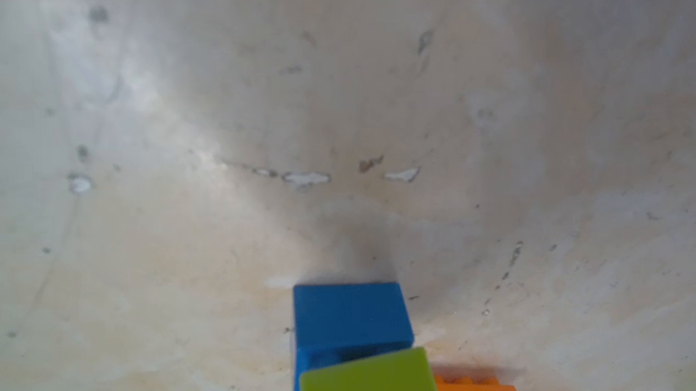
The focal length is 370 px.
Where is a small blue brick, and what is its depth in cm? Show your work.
Position in the image: (352, 320)
Endpoints: (296, 346), (413, 342)
Apparent size = sqrt((413 - 296)^2 + (346 - 342)^2) = 117 px
Physical size: about 3.1 cm
Depth = focal length * physical size / apparent size = 370 * 3.1 / 117 = 9.8 cm
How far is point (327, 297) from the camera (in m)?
0.10
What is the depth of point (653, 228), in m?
0.12
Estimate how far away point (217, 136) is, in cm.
7.2
